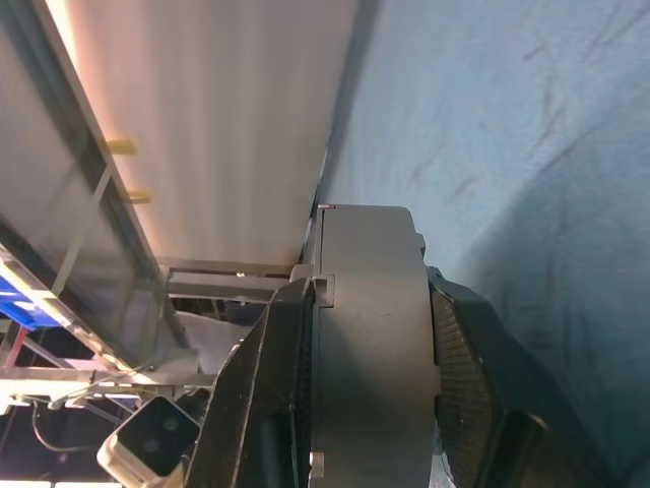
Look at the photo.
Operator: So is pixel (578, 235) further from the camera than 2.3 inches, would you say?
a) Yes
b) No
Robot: a) Yes
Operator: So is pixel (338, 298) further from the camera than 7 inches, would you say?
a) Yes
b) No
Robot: b) No
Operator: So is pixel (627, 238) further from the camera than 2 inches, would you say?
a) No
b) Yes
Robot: b) Yes
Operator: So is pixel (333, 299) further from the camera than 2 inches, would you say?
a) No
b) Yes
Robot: b) Yes
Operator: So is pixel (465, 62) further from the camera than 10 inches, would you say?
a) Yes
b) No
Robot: b) No
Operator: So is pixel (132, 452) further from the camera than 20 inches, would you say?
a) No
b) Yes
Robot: a) No
